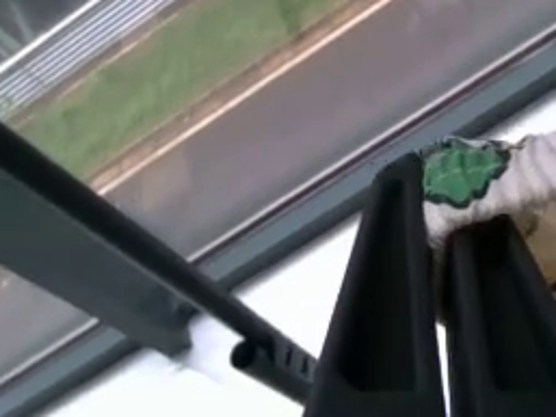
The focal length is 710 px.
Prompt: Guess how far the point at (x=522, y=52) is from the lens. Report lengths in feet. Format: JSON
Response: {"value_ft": 4.4}

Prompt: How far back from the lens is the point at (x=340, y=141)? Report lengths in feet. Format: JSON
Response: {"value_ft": 4.7}

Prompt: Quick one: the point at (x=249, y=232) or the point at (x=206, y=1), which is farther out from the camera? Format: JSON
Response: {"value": "point at (x=249, y=232)"}

